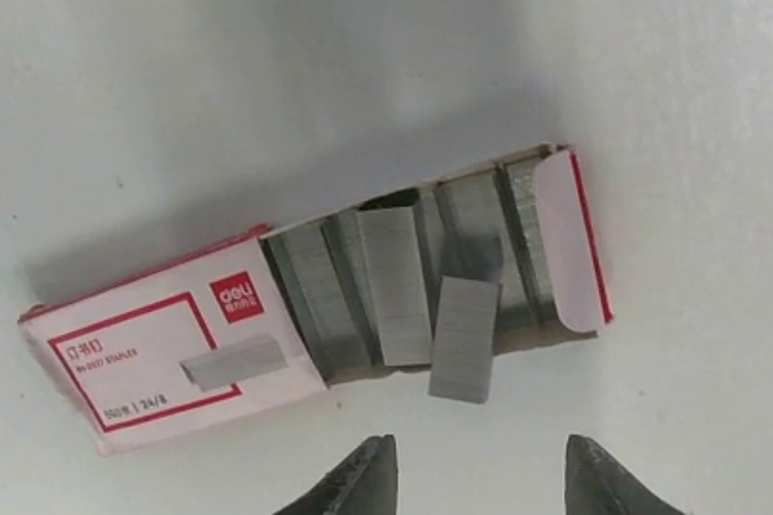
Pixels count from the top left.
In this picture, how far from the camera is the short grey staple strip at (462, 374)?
166 mm
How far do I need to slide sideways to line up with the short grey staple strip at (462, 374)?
left 4 mm
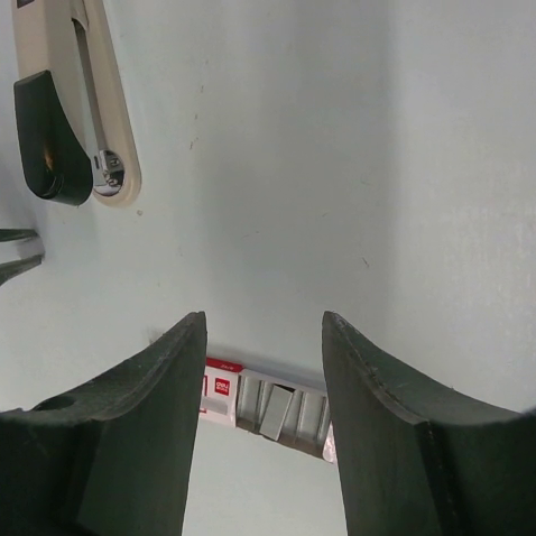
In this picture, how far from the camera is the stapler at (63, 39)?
231 mm
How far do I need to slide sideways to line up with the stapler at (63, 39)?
left 107 mm
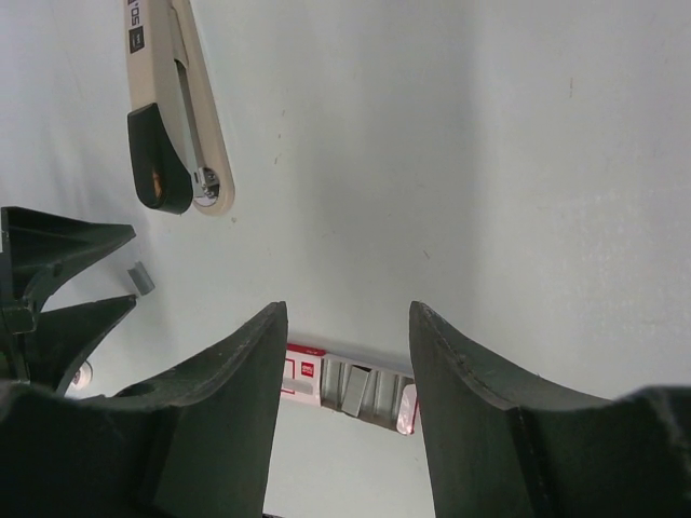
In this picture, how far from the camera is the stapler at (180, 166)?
269 mm
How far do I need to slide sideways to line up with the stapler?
left 107 mm
